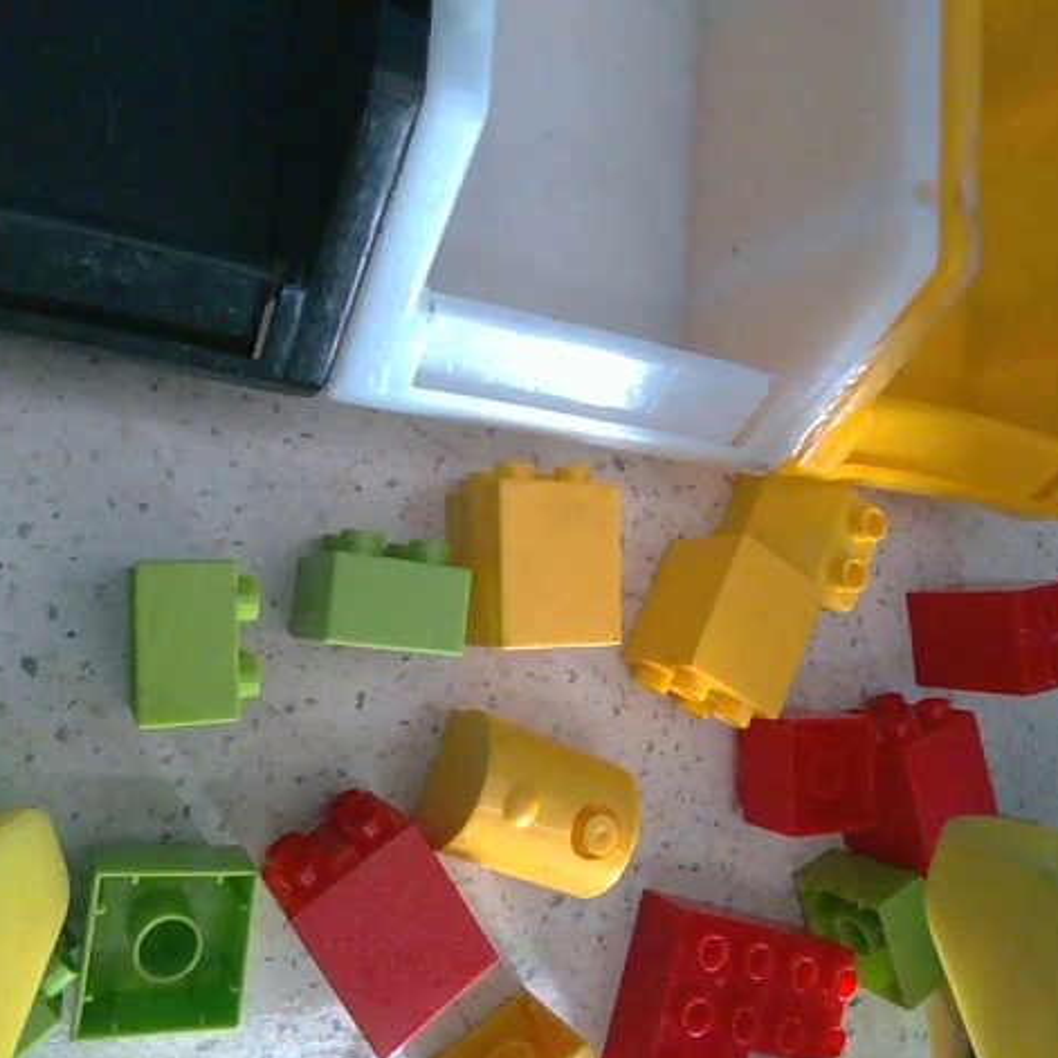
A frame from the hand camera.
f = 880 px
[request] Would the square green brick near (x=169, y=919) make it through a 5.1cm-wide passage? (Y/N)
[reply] Y.
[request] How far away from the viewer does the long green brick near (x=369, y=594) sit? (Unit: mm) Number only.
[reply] 182
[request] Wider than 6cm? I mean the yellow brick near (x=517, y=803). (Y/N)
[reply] N.
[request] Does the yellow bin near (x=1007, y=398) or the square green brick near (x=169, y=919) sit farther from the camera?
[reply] yellow bin
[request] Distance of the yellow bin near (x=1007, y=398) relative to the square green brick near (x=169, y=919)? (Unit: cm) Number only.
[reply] 29.6
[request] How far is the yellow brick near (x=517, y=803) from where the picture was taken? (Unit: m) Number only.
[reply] 0.194
